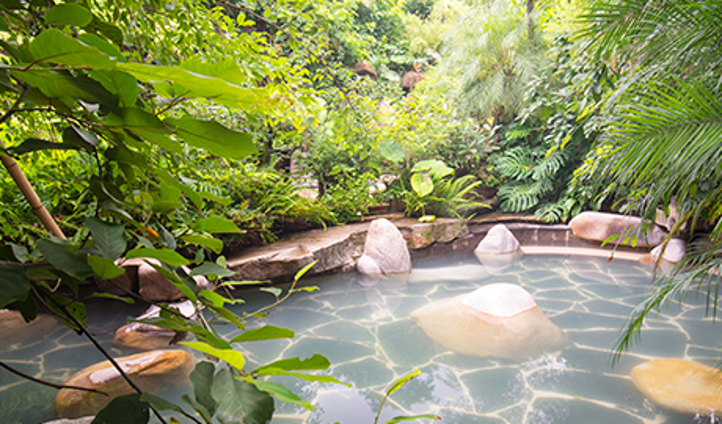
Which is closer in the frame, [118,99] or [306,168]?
[118,99]

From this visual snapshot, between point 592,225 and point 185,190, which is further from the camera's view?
point 592,225

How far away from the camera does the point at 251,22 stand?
190 centimetres

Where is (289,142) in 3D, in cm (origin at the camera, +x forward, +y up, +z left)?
(659, 91, 93)

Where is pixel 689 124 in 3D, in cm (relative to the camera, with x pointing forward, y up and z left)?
(183, 35, -133)

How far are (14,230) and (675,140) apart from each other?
4535 mm

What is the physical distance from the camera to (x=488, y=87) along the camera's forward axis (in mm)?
8939

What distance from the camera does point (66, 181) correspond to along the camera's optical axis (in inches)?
154

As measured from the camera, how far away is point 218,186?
5.04m

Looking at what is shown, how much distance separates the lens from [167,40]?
1.47 m

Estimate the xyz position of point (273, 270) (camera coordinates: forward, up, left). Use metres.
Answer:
(5.22, -0.66, 0.93)

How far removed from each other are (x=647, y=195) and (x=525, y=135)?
6.81 meters

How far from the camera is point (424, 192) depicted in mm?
7626

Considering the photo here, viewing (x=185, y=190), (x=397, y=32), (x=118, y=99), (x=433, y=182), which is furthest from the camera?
(x=397, y=32)

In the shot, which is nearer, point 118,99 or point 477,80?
point 118,99

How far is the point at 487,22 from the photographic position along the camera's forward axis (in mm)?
8380

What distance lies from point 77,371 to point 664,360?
14.2 ft

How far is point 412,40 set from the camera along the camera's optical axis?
523 inches

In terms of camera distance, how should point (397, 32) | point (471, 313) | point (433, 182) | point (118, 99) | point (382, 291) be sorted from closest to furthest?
point (118, 99)
point (471, 313)
point (382, 291)
point (433, 182)
point (397, 32)

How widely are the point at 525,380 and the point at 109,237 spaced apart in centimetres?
333

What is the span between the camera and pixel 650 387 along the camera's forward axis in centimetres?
296

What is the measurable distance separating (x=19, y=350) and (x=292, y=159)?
3898 millimetres

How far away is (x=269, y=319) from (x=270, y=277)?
764 mm
